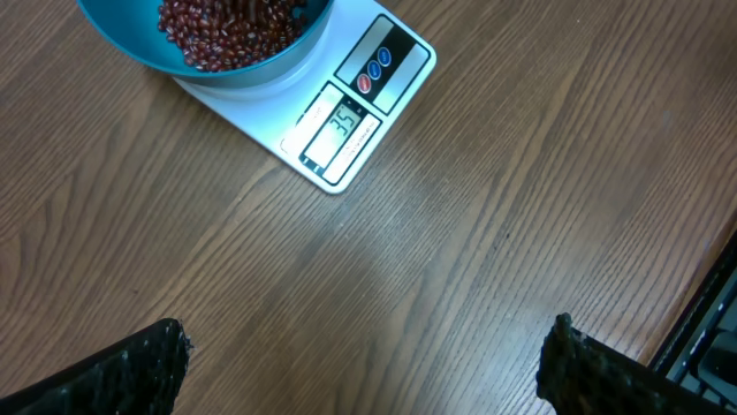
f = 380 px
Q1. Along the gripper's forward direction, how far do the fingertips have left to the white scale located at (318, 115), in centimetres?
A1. 23.1 cm.

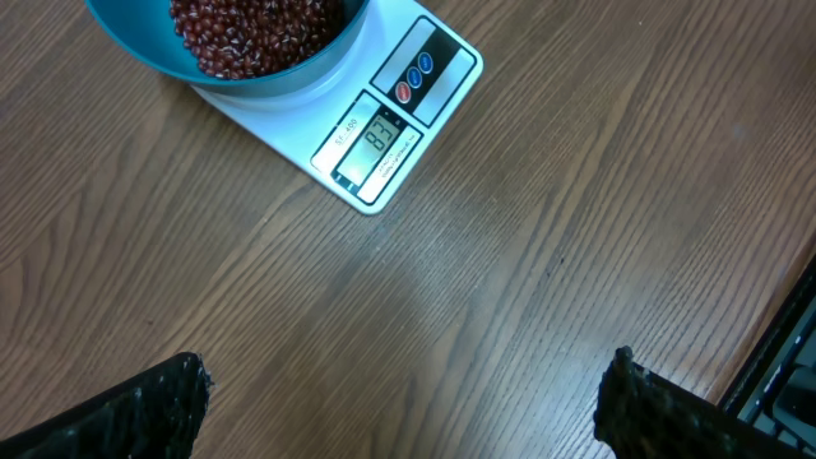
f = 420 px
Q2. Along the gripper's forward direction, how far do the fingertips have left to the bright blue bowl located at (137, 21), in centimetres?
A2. 19.9 cm.

